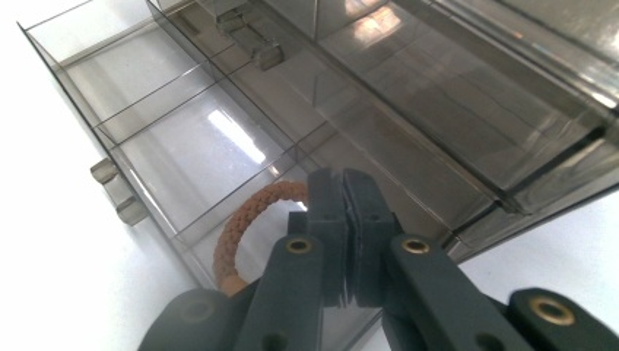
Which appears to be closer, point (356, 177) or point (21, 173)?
point (356, 177)

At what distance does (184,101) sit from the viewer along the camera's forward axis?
0.180 m

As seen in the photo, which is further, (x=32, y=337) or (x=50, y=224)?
(x=50, y=224)

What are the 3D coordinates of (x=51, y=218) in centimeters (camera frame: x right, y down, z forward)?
(-12.0, 2.0, 14.7)

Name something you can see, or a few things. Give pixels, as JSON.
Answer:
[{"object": "braided orange-brown ring", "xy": [244, 220]}]

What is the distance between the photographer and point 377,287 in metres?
0.075

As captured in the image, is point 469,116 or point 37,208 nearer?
point 469,116

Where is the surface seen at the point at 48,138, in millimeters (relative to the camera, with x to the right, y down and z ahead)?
(-139, -20, 168)

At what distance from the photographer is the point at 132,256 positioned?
0.140 meters

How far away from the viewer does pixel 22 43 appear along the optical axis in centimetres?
20.1

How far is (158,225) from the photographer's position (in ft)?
0.481

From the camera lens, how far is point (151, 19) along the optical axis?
21.2 centimetres

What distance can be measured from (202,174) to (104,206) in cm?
4.7

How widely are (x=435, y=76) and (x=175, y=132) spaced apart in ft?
0.460

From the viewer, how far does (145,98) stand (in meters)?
0.181

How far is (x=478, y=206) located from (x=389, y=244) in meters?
0.036

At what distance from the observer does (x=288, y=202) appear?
0.152 meters

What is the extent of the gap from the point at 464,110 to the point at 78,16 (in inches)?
10.04
